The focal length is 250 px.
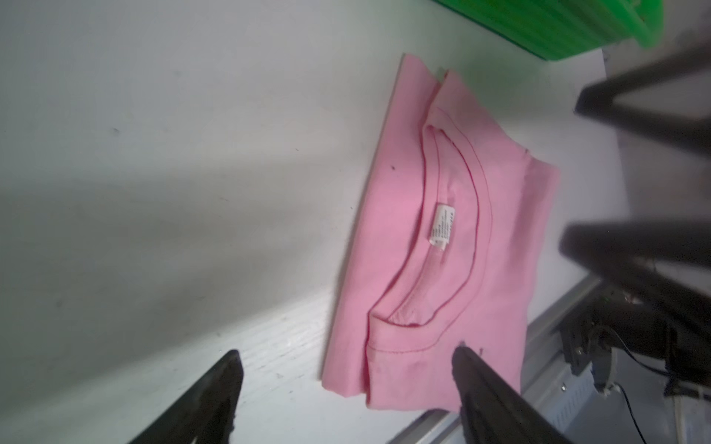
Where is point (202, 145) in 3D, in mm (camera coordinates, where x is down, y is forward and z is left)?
(-41, 148, 89)

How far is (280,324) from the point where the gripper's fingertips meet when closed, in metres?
0.082

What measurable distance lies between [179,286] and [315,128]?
4.97 inches

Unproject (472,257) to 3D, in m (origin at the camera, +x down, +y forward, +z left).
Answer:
(0.033, 0.230, -0.112)

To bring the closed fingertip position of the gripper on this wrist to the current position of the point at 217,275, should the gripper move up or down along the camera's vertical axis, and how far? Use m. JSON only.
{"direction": "up", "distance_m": 0.019}

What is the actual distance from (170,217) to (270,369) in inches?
4.12

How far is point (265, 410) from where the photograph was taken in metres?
0.156

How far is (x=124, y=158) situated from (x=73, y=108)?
3.0 cm

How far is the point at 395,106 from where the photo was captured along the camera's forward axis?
0.701 feet

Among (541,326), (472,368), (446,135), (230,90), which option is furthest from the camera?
(541,326)

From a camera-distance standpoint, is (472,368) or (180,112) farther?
(180,112)

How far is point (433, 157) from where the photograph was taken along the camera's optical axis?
0.215m

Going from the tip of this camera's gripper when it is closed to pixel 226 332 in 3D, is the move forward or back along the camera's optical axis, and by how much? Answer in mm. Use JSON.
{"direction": "forward", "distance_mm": 52}

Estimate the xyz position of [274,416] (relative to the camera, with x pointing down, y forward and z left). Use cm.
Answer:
(11.8, 15.9, 4.9)

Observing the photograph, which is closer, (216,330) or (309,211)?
(216,330)

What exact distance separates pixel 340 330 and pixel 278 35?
19.8 cm

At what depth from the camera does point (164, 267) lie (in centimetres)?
13.6

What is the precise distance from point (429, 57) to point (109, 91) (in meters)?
0.248

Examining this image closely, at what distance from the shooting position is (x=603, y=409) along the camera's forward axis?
1.243 ft

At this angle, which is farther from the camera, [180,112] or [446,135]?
[446,135]

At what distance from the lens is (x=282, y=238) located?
0.541 feet

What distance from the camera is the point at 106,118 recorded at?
0.129 metres

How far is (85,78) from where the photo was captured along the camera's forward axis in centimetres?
12.6

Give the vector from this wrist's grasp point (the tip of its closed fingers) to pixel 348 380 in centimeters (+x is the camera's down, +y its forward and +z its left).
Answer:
(5.4, 7.6, 0.2)

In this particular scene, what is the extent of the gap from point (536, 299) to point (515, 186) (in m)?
0.139

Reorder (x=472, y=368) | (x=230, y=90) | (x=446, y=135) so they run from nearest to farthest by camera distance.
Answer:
(x=472, y=368), (x=230, y=90), (x=446, y=135)

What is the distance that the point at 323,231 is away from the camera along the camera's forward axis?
17.7 cm
